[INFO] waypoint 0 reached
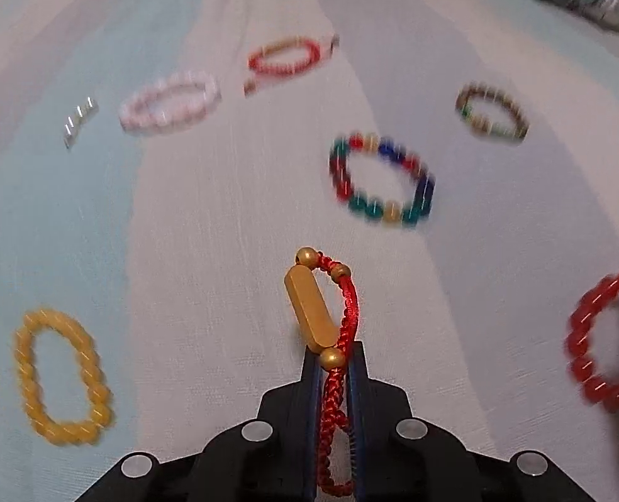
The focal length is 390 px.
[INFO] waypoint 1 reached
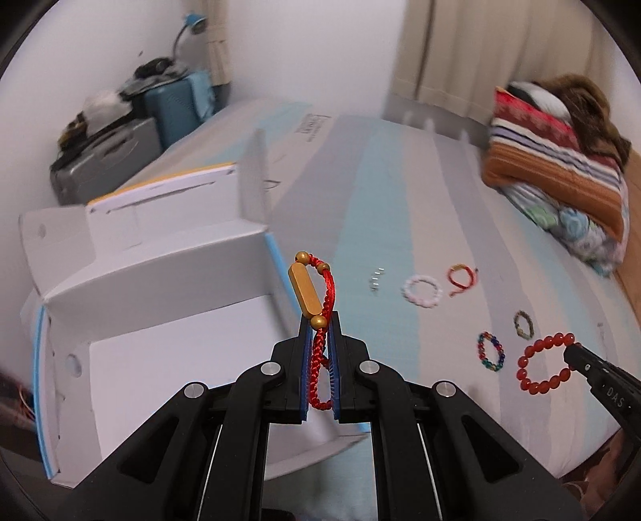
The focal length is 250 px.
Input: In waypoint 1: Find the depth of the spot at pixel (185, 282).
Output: Roughly 10.6 inches.
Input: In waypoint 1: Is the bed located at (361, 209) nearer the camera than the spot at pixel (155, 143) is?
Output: Yes
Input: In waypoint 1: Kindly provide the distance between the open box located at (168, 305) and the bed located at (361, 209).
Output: roughly 16.9 inches
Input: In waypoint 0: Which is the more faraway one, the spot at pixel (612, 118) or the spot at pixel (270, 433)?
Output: I think the spot at pixel (612, 118).
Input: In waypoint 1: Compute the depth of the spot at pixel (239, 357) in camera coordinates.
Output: Somewhere near 11.4 inches.
